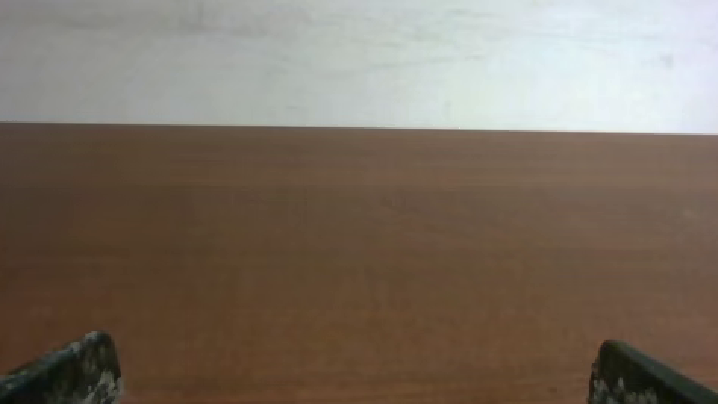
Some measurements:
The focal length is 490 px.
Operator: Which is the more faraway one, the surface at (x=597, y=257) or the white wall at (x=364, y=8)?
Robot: The white wall at (x=364, y=8).
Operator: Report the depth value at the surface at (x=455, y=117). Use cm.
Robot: About 62.6 centimeters.
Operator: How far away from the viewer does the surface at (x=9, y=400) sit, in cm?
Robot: About 6.7 centimeters.
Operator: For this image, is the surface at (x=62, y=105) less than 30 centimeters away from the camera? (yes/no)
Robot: No.
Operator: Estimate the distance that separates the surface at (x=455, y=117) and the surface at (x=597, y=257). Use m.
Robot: About 0.277 meters.
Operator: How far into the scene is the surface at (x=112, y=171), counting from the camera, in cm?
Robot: About 51.1 centimeters.
